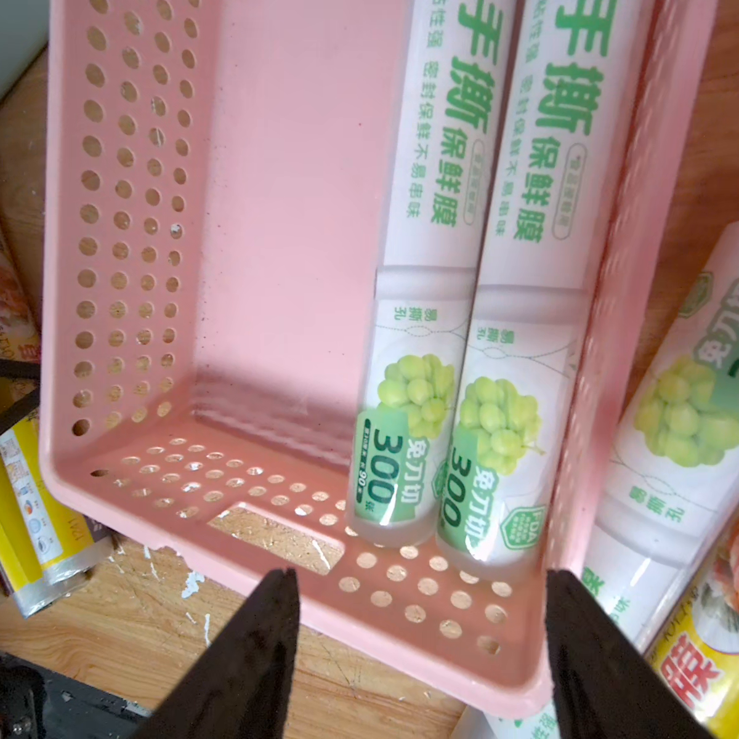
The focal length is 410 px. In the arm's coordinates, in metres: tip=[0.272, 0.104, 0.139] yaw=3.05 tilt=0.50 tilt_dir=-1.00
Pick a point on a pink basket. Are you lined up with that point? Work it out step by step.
Pink basket: pixel (222, 111)
Going straight down, the gripper lands at: (492, 481)
Offset right in the image ≈ -0.175 m
Offset up in the image ≈ 0.177 m
Image right, in the arm's axes = (cos(yaw), sin(yaw)) = (cos(3.05), sin(3.05)) = (-0.996, 0.091)
Image up, in the arm's axes = (-sin(yaw), cos(yaw)) = (-0.091, -0.996)
Move = offset right × image right + offset up × image up = -0.175 × (-0.996, 0.091) + 0.177 × (-0.091, -0.996) = (0.158, -0.192) m
Target = tip + move = (0.272, 0.104) + (0.158, -0.192) = (0.430, -0.088) m
Length of the move = √(0.158² + (-0.192)²) = 0.249 m
Lined up (within 0.02 m)? 0.249 ≥ 0.02, so no
